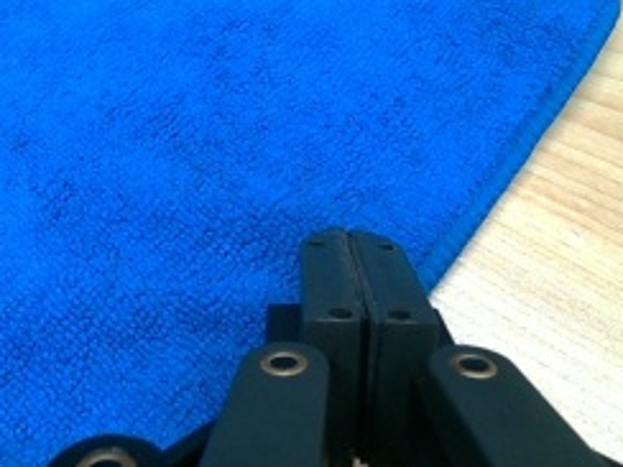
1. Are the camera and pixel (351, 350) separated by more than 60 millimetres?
yes
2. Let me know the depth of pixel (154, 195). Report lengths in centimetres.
about 11.7 centimetres
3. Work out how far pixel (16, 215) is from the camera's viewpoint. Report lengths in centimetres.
about 11.5 centimetres
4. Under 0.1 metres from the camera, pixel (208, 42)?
no
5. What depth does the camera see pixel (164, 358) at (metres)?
about 0.094 metres
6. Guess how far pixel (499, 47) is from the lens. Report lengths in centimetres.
about 14.7 centimetres
